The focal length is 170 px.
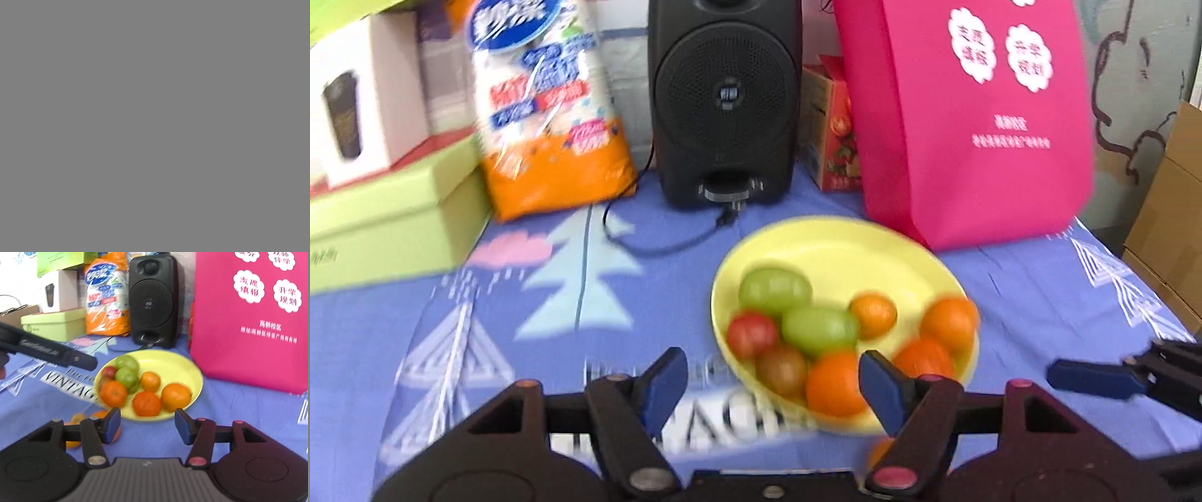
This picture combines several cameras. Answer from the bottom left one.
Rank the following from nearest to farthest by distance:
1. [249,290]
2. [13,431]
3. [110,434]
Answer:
[110,434], [13,431], [249,290]

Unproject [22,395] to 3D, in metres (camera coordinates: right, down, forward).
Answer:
(-0.258, 0.041, 0.265)

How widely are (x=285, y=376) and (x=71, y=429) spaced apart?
1.151ft

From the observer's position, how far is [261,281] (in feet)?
0.84

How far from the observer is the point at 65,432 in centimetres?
8.1

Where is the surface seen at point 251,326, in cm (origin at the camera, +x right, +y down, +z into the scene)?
(18.3, -9.2, 27.3)

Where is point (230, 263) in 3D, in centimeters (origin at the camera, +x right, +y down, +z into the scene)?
(15.9, -22.8, 26.5)

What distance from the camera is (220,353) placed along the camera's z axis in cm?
28.9

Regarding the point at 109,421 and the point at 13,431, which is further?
the point at 13,431

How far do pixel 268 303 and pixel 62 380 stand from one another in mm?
442

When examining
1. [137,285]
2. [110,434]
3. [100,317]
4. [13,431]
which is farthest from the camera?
[100,317]

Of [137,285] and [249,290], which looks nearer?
[249,290]

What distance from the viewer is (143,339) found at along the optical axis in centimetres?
43.8

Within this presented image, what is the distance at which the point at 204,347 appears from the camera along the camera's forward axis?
0.29 m

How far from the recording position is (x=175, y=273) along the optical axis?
0.34 m

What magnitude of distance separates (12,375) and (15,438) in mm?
214

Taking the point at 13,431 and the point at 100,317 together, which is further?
the point at 100,317

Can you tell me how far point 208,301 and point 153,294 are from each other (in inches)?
5.59

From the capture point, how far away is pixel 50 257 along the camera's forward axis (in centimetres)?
42.0

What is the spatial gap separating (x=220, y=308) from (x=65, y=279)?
51.3 centimetres

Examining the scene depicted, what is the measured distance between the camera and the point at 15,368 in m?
0.34

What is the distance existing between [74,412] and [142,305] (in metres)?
0.29

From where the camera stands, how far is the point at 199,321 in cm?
28.6
